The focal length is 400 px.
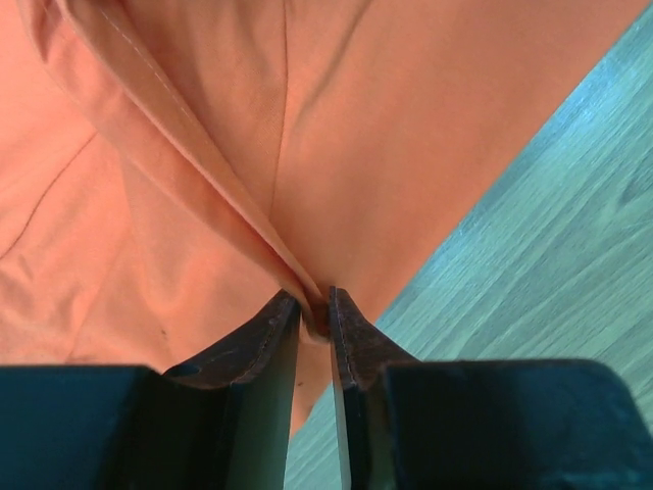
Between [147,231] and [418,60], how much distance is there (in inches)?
4.74

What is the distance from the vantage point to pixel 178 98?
0.471 ft

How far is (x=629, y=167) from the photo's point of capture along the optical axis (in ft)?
0.479

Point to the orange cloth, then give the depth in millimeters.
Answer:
(408, 133), 143 millimeters

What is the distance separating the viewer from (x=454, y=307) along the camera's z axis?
172 mm

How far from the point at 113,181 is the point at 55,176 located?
0.075 feet

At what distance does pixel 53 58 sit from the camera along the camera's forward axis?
14.0 cm

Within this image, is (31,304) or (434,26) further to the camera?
(31,304)

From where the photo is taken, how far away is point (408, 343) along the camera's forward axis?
7.08 inches

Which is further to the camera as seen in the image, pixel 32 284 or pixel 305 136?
pixel 32 284

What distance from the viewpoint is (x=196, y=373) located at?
71mm

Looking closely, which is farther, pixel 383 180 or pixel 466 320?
pixel 466 320

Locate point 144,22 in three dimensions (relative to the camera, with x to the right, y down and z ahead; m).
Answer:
(-0.064, -0.079, 0.137)

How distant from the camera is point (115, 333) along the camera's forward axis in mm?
172

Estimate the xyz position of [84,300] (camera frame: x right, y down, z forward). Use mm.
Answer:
(-107, 22, 172)

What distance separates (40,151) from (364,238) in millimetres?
131

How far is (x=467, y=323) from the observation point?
17.4 centimetres

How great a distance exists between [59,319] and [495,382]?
0.194 metres
